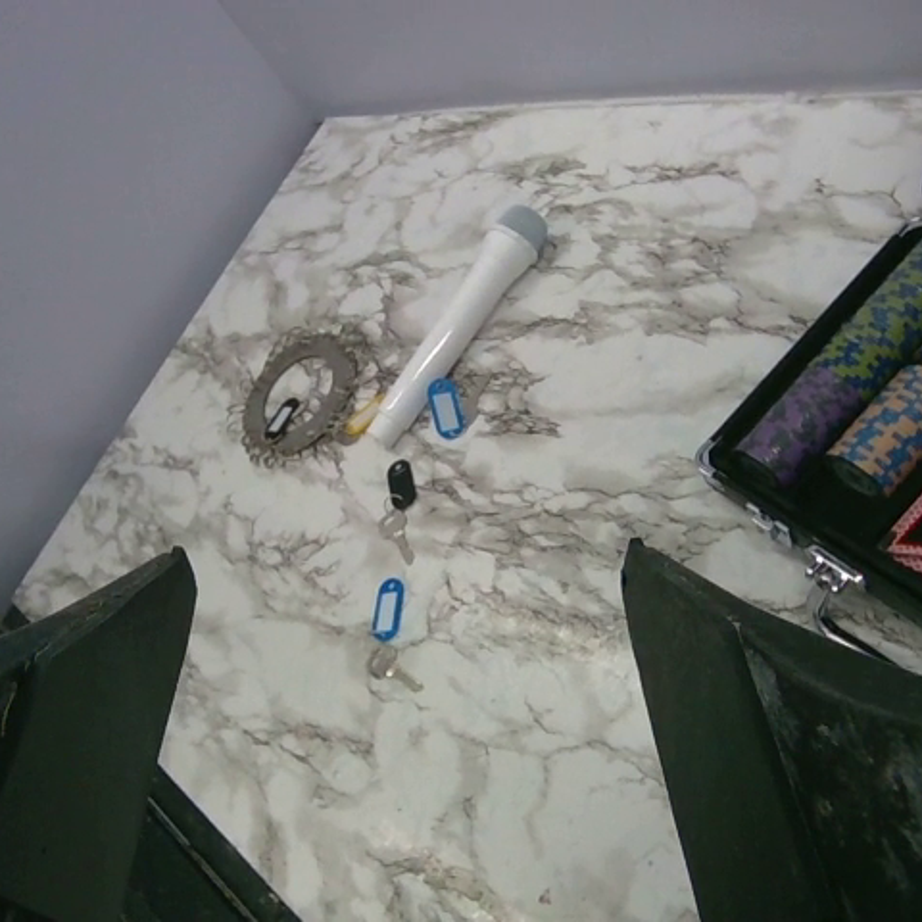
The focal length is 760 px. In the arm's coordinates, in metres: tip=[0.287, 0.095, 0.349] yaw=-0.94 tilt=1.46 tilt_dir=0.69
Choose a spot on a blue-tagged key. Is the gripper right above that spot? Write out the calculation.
Blue-tagged key: at (387, 615)
Where the gripper would land: (738, 801)
Offset right in the picture ≈ -0.220 m
Offset up in the picture ≈ 0.150 m
Picture right, in the arm's axes = (cos(yaw), sin(yaw)) = (cos(-0.94), sin(-0.94)) = (0.590, -0.808)
Picture up, in the arm's axes = (-sin(yaw), cos(yaw)) = (0.808, 0.590)
Move = offset right × picture right + offset up × picture up = -0.220 × (0.590, -0.808) + 0.150 × (0.808, 0.590) = (-0.009, 0.266) m
Goal = tip + move = (0.287, 0.095) + (-0.009, 0.266) = (0.278, 0.361) m
Distance to move = √((-0.009)² + 0.266²) = 0.266 m
Lined up (within 0.02 m)? 0.266 ≥ 0.02, so no
